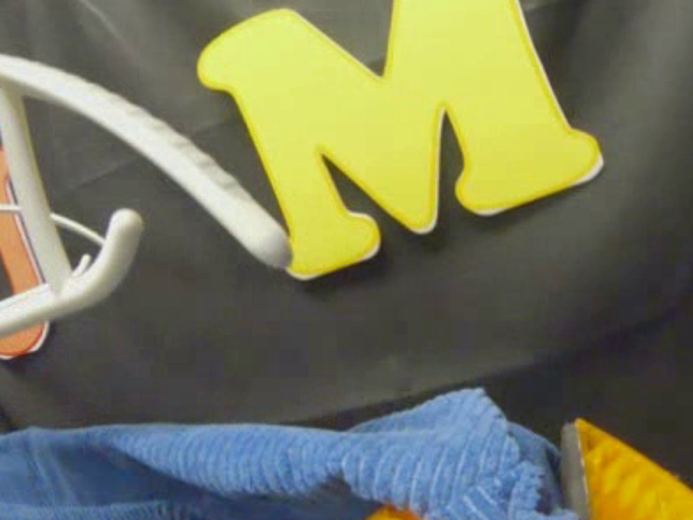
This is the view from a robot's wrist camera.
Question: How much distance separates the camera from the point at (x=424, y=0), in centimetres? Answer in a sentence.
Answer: The estimated depth of the point at (x=424, y=0) from the camera is 46.0 cm.

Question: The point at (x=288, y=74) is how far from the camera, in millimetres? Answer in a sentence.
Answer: The point at (x=288, y=74) sits 512 mm from the camera.

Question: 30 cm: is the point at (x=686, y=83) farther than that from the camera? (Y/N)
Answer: Y

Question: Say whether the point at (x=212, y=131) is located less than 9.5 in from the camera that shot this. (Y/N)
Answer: N

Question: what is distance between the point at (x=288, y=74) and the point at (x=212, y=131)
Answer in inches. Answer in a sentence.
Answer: The 3D distance between the point at (x=288, y=74) and the point at (x=212, y=131) comes to 4.2 in.

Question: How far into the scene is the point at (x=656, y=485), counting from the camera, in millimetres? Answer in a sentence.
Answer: From where the picture was taken, the point at (x=656, y=485) is about 95 mm away.

